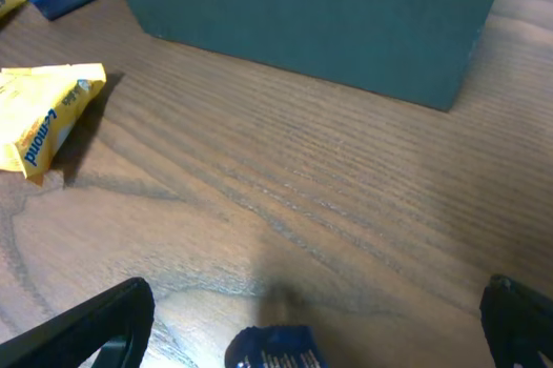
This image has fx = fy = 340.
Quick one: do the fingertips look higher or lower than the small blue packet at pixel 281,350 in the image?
Higher.

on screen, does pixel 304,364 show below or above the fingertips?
Below.

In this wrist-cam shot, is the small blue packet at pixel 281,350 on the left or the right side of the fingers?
Left.

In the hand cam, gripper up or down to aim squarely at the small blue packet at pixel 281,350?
Down.

